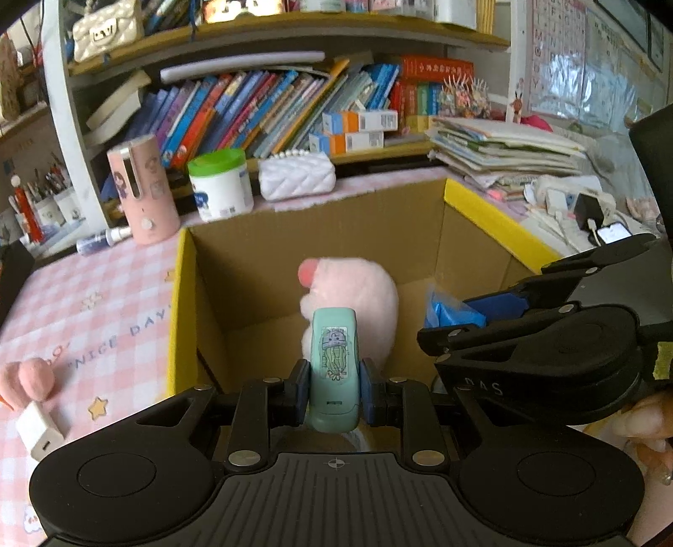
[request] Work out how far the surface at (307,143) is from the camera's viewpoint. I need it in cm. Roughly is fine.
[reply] approx. 59 centimeters
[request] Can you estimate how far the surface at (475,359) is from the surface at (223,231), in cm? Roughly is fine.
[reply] approx. 20 centimeters
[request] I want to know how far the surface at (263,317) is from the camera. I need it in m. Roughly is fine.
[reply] approx. 0.30 meters
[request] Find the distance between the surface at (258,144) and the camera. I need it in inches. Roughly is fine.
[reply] approx. 23 inches
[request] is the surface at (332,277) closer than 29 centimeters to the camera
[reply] yes
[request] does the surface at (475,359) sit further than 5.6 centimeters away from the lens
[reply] yes
